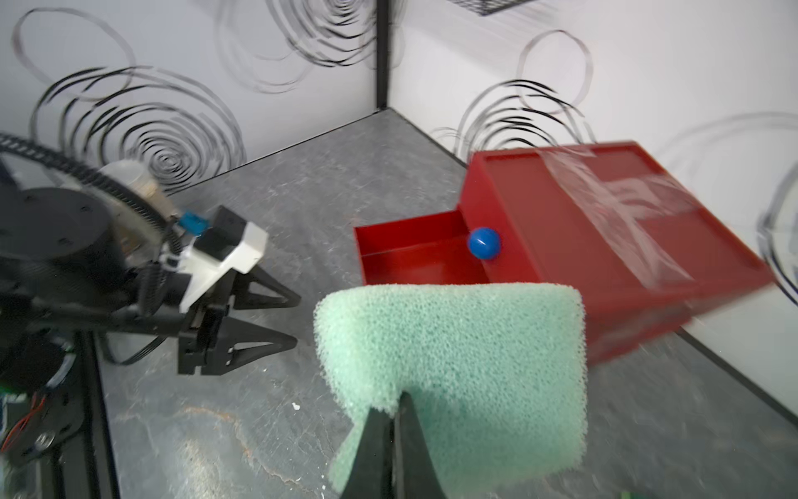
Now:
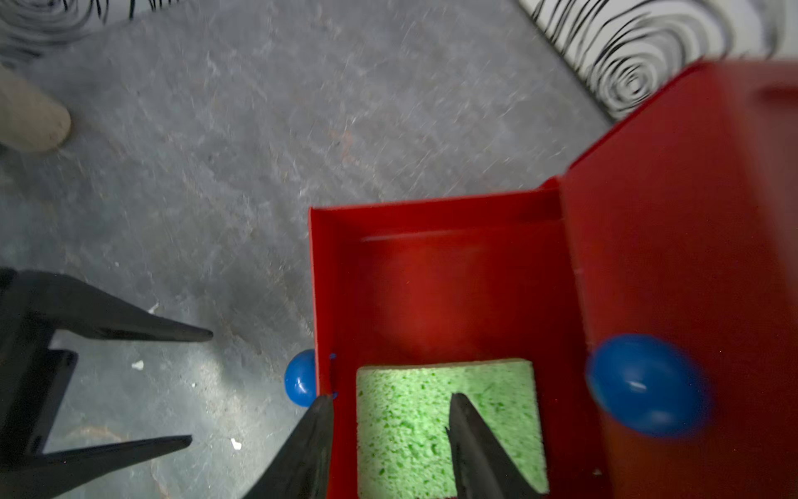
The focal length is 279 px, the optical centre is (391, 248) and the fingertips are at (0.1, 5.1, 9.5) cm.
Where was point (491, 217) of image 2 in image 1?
[438, 233]
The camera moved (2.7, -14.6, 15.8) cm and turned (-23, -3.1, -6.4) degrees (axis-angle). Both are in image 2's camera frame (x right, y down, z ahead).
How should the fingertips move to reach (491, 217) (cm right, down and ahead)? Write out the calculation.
In image 1: (438, 233)
Lens distortion: small
Corrected for the turn = (438, 233) rotated by (23, 3.1, 6.4) degrees = (468, 118)
Disparity in y = 118 - 217 = -99 px
Pixels from centre = 118 - 248 = -130 px
Depth = (focal length * move down - pixels from centre * move ahead) / disparity = (279 * (-14.6) - (-130) * 15.8) / (-99) = (-4073.4 - (-2054)) / (-99) = -2019.4 / (-99) = 20.4 cm
Right of the camera ~ 7.4 cm
Down from the camera ~ -2.1 cm
From the fingertips = (right, down, depth) - fingertips = (7.4, -2.1, 20.4) - (0.1, 5.1, 9.5) = (7.3, -7.2, 10.9) cm
Between the fingers? no
